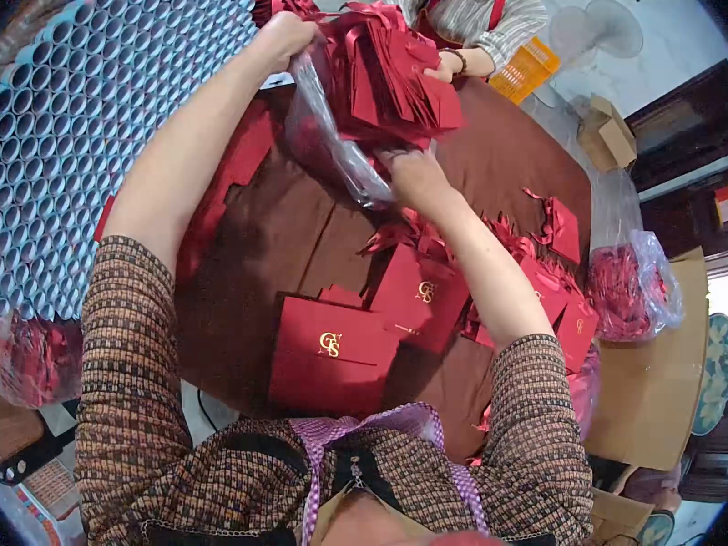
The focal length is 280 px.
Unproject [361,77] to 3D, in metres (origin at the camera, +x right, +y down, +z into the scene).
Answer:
(-0.002, -0.220, 0.261)

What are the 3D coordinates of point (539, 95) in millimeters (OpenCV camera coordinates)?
(1293, -1298, 1445)

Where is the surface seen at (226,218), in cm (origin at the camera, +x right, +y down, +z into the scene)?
(-22.4, -9.0, 41.4)

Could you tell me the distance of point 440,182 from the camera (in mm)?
318

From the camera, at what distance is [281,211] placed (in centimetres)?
45.1

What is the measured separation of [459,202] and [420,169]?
63mm

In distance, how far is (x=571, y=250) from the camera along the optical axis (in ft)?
1.847

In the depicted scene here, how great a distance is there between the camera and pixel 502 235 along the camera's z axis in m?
0.517

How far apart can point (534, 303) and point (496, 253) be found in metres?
0.076

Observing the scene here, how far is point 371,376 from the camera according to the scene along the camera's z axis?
36.2 cm

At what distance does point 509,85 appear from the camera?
1.291m

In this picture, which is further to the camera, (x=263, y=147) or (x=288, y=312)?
(x=263, y=147)

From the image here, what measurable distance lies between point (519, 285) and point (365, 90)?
282 mm

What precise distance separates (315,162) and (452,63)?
11.39 inches

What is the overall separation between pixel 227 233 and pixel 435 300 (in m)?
0.350

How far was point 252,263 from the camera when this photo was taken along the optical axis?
41.8cm

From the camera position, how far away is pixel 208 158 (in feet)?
0.692

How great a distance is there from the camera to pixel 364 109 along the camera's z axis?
0.267m

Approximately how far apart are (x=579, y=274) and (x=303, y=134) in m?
0.727
